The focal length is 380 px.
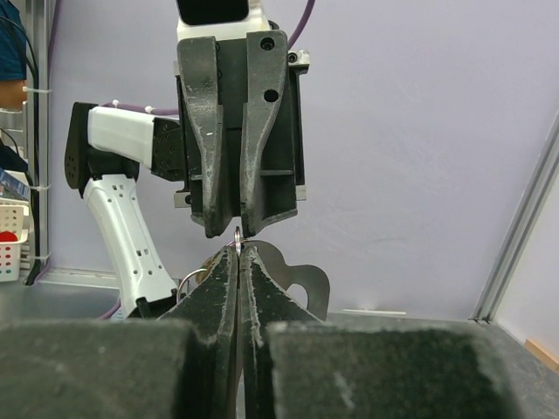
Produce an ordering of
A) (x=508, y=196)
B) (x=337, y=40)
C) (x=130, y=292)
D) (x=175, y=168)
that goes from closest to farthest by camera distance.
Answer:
(x=175, y=168) < (x=130, y=292) < (x=337, y=40) < (x=508, y=196)

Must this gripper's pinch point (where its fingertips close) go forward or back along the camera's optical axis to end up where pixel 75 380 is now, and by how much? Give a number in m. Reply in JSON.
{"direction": "back", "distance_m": 0.120}

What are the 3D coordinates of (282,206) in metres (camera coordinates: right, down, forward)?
(0.001, -0.002, 0.211)

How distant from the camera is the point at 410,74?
2.422 feet

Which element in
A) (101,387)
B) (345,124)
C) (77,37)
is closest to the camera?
(101,387)

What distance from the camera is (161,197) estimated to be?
724 mm

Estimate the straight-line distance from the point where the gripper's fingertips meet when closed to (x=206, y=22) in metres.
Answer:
0.15

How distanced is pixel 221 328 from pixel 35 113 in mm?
690

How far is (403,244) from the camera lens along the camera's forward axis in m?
0.86

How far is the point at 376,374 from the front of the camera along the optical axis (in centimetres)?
3.2

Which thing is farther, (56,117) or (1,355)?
(56,117)

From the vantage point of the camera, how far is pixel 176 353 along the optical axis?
32 millimetres

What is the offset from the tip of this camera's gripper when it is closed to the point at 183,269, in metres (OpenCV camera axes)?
(-0.187, 0.109, 0.634)

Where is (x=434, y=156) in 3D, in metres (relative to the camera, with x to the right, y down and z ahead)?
(0.315, -0.108, 0.804)

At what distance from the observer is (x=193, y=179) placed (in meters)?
0.21

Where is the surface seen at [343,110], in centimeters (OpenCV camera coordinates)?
(12.1, -18.9, 73.6)

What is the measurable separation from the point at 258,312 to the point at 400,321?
0.81 meters

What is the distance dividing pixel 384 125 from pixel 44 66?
0.62 m

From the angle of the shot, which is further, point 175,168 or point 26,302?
point 26,302

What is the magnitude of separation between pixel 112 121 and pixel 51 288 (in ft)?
1.32

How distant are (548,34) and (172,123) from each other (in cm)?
77.7

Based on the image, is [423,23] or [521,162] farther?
[521,162]

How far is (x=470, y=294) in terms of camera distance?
3.085 feet

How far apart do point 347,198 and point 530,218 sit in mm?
411

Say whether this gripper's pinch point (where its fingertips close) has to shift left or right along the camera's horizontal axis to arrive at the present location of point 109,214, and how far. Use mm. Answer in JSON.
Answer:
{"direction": "left", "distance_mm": 206}

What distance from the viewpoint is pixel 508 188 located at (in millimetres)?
861

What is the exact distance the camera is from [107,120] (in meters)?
0.44
